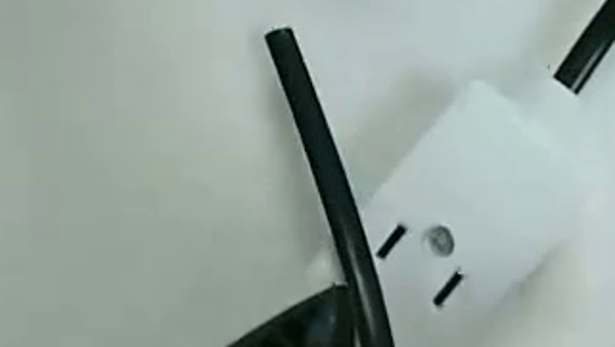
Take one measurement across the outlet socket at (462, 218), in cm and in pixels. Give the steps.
True span ≈ 3.1 cm
Endpoints: (399, 163), (527, 275)
Apparent span = √((527 − 399)² + (275 − 163)²) = 170 px
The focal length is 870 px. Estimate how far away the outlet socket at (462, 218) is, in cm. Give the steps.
Depth = focal length × true span ÷ apparent span = 870 × 3.1 ÷ 170 = 15.9 cm
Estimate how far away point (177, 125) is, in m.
0.18
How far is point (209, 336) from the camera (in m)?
0.18
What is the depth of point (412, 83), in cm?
16.8
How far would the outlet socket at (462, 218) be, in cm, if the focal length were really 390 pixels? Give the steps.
Depth = focal length × true span ÷ apparent span = 390 × 3.1 ÷ 170 = 7.1 cm
